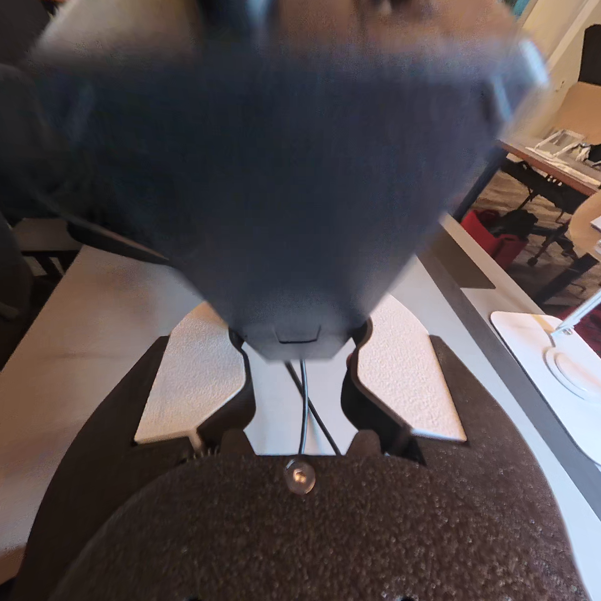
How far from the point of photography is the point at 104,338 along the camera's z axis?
27.2 centimetres

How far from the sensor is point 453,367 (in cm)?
7.8

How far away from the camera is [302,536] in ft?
0.138

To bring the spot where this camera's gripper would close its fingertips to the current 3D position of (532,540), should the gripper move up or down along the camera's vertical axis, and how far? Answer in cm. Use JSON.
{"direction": "down", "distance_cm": 5.1}

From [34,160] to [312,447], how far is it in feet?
1.386

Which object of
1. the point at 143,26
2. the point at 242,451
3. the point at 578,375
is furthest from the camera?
the point at 578,375

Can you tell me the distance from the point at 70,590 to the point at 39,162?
0.400 metres

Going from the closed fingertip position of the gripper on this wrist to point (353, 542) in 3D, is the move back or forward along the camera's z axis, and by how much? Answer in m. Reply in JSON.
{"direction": "back", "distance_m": 0.103}

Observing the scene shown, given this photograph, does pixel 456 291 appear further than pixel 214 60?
Yes

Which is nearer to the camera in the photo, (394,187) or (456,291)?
(394,187)

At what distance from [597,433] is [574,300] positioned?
2258 millimetres

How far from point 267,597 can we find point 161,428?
0.041m

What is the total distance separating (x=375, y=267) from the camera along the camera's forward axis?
0.060 m

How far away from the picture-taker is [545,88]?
369.0 cm

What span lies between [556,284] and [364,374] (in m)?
2.223

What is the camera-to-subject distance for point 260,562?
4.0 cm

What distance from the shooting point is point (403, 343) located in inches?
3.43

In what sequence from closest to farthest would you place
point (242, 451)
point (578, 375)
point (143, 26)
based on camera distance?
1. point (143, 26)
2. point (242, 451)
3. point (578, 375)

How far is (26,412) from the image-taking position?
8.51 inches

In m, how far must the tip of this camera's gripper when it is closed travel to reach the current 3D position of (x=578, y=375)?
0.468

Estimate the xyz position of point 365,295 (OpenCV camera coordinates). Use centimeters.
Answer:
(1.9, -0.2, 7.2)

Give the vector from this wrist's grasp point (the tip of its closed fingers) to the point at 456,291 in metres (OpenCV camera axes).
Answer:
(0.281, -0.008, 0.309)

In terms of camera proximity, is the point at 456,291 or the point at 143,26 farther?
the point at 456,291

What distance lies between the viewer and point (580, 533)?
0.781 feet

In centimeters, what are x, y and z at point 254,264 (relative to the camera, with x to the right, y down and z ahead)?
(-1.1, -0.8, 5.8)

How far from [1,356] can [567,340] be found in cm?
74.2

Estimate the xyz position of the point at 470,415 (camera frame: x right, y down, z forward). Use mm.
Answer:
(44, 30, 65)
